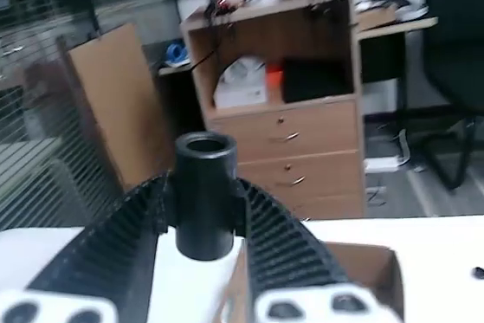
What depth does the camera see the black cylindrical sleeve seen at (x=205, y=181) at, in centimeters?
about 13 cm
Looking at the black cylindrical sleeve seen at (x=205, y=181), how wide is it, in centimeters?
about 2 cm
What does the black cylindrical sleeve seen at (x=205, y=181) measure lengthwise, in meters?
about 0.05 m
